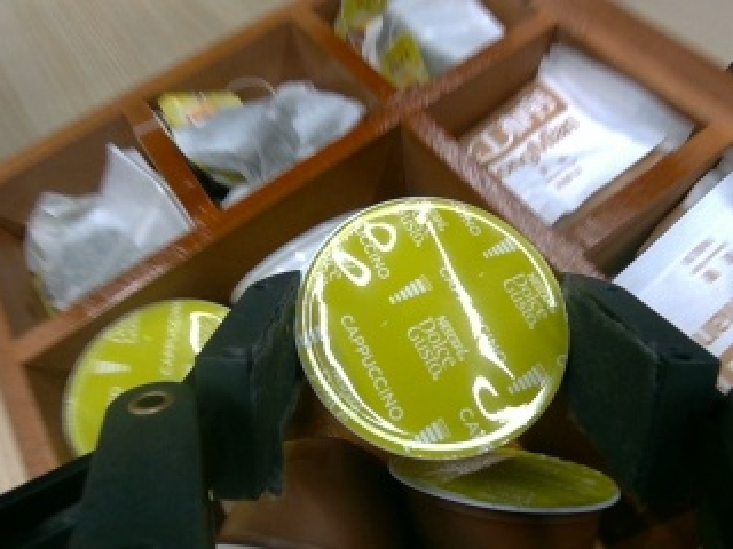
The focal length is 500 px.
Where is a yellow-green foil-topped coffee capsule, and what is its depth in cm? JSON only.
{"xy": [431, 325], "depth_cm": 8.4}
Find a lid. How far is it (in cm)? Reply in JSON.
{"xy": [143, 351], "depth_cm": 13.0}
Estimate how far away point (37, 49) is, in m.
0.256
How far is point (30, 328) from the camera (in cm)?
13.6
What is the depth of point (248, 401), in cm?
6.7
